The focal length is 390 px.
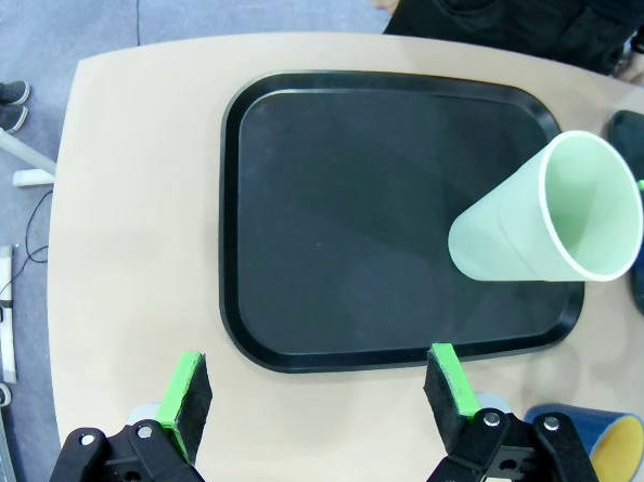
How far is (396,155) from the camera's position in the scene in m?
0.350

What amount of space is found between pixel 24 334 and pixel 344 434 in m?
1.379

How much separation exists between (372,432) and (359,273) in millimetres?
141

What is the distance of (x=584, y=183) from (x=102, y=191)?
400 millimetres

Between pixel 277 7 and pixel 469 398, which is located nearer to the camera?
pixel 469 398

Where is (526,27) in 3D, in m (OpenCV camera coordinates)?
(0.244, -0.256, 0.376)

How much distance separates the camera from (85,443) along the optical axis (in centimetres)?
8.2

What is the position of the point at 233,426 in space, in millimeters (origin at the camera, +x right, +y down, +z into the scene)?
(-76, 159, 305)

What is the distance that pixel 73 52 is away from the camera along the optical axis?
1.300m

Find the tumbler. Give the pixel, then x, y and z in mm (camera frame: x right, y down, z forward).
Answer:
(545, 225), at (115, -8, 179)

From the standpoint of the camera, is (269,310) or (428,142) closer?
(269,310)

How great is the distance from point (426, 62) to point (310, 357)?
1.031 feet

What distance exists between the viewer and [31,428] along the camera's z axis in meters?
1.060

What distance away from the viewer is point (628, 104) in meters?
0.396

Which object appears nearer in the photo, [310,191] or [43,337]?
[310,191]

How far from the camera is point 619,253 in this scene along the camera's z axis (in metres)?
0.195

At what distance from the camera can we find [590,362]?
336mm

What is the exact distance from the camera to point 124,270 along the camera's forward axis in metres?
0.319
